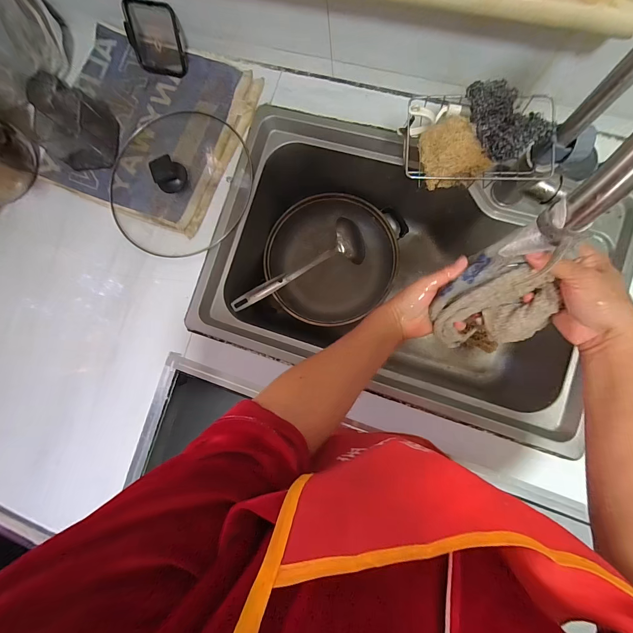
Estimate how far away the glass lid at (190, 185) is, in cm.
57.0
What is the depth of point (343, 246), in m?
0.634
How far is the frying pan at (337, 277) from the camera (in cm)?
72.5
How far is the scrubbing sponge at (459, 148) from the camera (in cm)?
40.4
